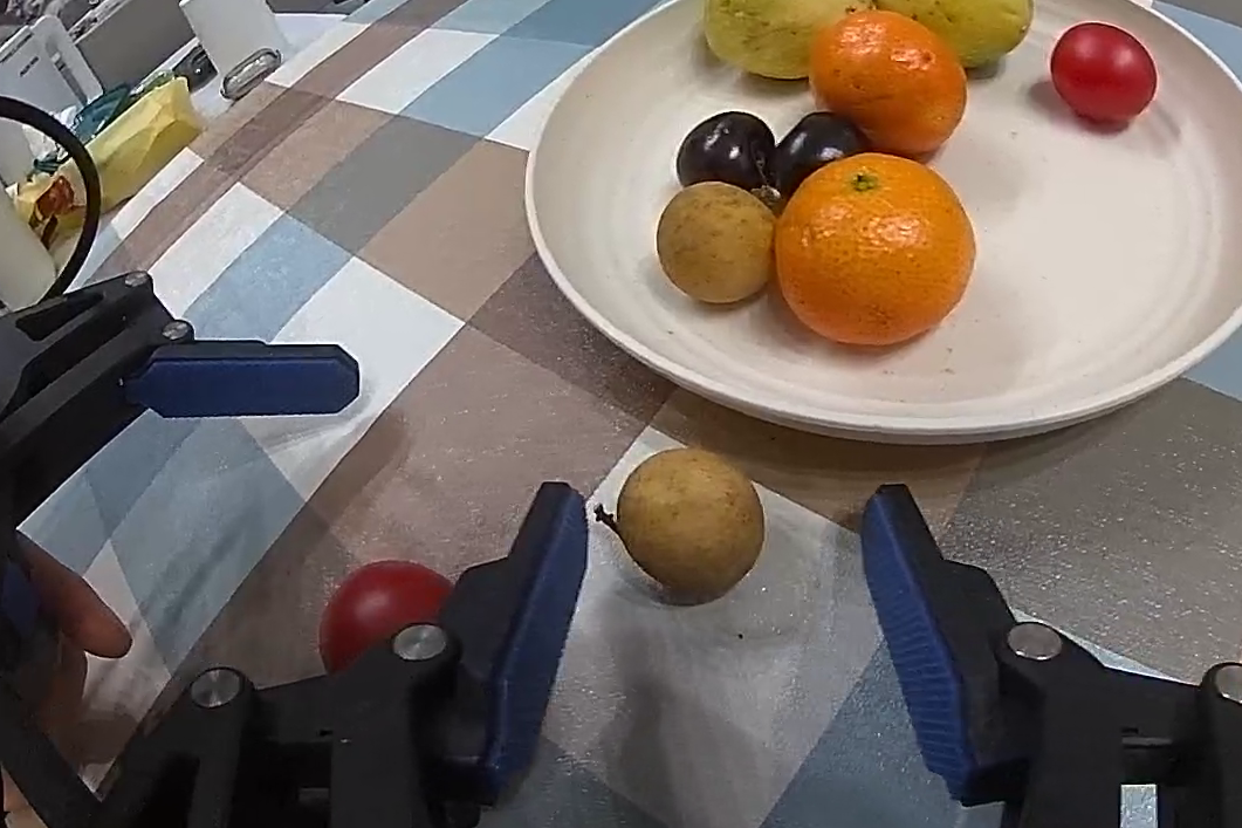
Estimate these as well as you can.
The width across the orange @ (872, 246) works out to 4cm.
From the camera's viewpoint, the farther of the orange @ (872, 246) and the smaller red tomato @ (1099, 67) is the smaller red tomato.
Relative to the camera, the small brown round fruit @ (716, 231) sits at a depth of 15cm.
